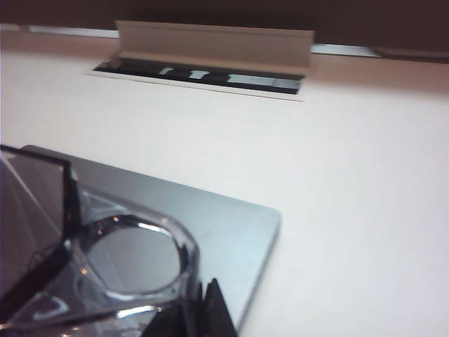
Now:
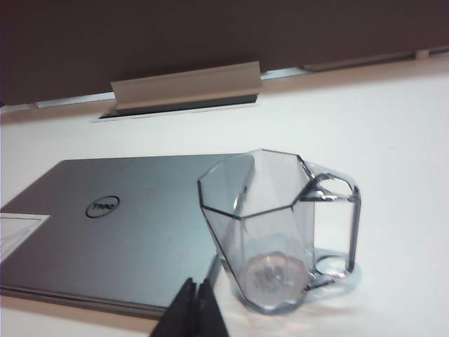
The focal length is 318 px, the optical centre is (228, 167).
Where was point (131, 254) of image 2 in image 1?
out of view
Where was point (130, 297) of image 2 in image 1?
out of view
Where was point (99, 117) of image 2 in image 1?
[96, 68]
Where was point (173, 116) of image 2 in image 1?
[187, 89]
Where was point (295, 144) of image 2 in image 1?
[350, 195]
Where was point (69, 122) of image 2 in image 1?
[59, 65]
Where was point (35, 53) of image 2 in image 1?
out of view
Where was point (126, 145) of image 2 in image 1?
[119, 129]
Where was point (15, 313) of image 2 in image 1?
out of view
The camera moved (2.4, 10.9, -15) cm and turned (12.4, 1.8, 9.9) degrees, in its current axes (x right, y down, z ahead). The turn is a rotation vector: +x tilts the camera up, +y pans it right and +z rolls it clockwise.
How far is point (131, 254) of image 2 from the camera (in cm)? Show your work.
Match in image 1: out of view, so can't triangulate
Depth ≈ 30.5 cm
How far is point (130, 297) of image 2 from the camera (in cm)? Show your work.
Match in image 1: out of view, so can't triangulate
Depth ≈ 26.4 cm
